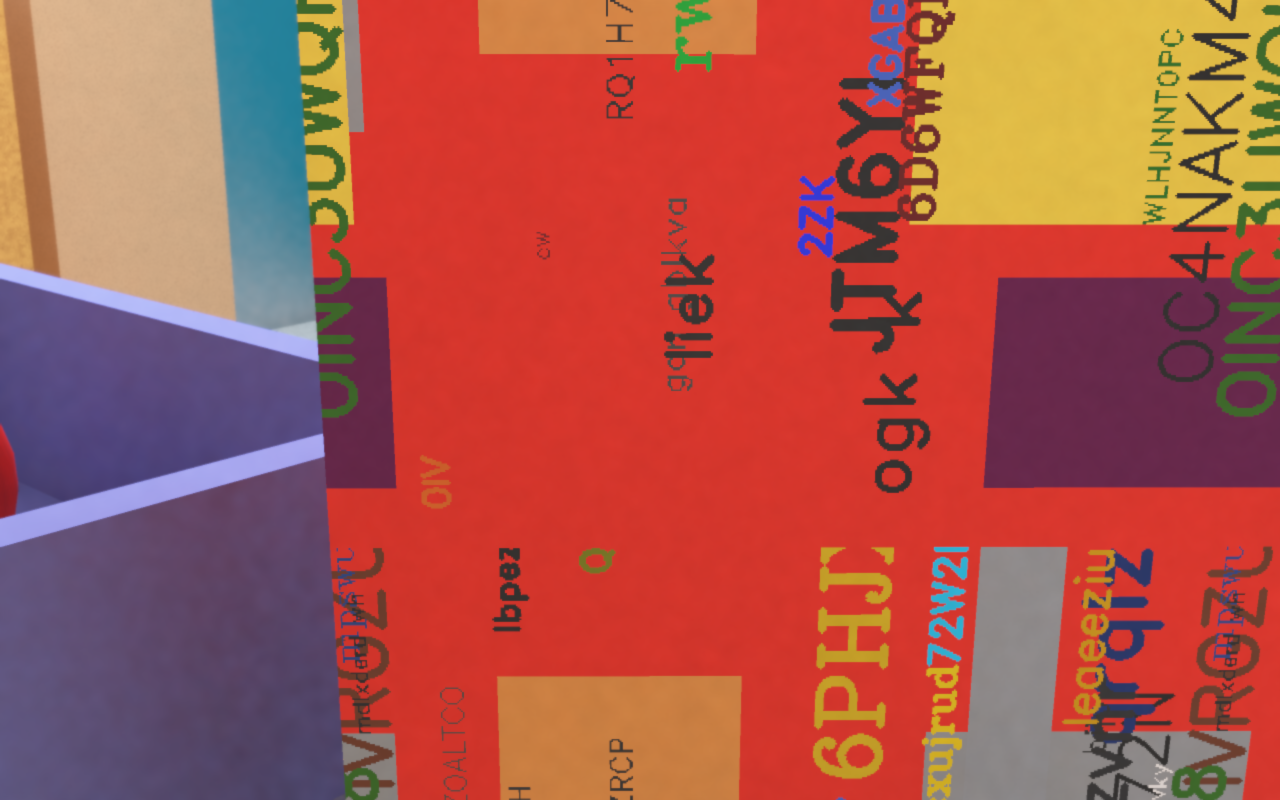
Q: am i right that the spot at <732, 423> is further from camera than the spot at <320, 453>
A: no
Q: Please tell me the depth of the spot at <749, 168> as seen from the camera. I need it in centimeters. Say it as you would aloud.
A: nineteen centimetres
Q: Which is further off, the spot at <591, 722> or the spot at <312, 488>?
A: the spot at <312, 488>
